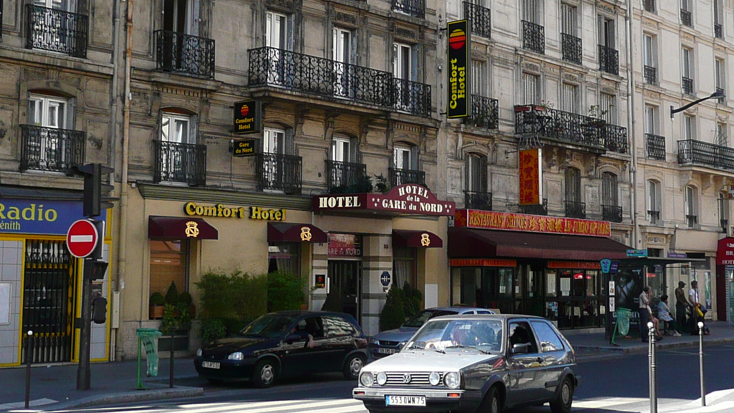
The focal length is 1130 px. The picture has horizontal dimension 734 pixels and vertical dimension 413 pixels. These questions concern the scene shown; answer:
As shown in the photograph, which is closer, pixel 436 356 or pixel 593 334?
pixel 436 356

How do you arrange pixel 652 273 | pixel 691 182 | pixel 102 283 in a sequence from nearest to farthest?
pixel 102 283 → pixel 652 273 → pixel 691 182

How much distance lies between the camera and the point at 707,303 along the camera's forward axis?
44.2 m

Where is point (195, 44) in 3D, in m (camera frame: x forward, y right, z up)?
(26.16, -3.99, 3.77)

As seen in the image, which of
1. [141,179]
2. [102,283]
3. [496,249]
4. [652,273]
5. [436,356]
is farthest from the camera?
[652,273]

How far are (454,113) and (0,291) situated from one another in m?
14.5

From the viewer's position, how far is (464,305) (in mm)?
32409

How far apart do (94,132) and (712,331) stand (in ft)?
74.9

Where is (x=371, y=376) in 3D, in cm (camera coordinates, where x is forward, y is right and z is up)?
(1326, 7, -197)

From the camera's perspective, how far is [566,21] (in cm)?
3849

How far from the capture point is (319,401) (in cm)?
1702

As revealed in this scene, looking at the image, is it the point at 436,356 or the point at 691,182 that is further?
the point at 691,182

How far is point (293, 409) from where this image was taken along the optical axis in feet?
52.3

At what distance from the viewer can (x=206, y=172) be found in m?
26.4

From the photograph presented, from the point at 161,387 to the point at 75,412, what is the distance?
274 cm

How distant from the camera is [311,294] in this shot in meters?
28.9

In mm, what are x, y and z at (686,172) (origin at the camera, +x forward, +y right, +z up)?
(43604, 12514, 1322)

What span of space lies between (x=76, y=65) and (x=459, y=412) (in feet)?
46.2

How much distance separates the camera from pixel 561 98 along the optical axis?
124ft

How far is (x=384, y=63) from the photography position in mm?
31133

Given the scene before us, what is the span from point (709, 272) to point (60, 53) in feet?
97.1

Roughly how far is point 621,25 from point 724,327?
1163 centimetres

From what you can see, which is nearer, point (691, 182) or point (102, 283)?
point (102, 283)
